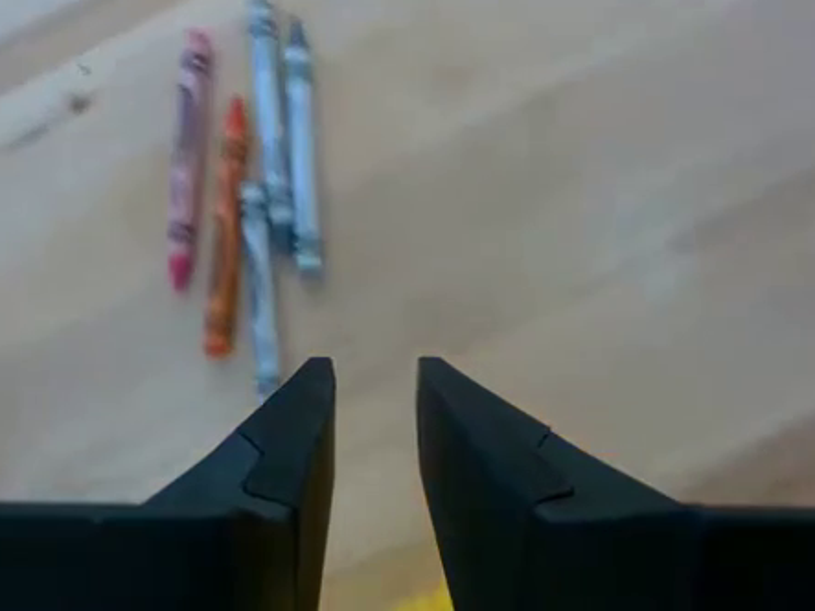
After a horizontal flip of this photo, the gripper would be on which side of the orange crayon seen at 225,253: left or right?
left
A card covers exactly one half of the image, left or right. Which half must it be if the orange crayon seen at 225,253 is hidden?
left
Suppose a toy car drives from the grey crayon seen at 254,216 straight to the photo's left side. Does it have to cross the middle of the photo?
no
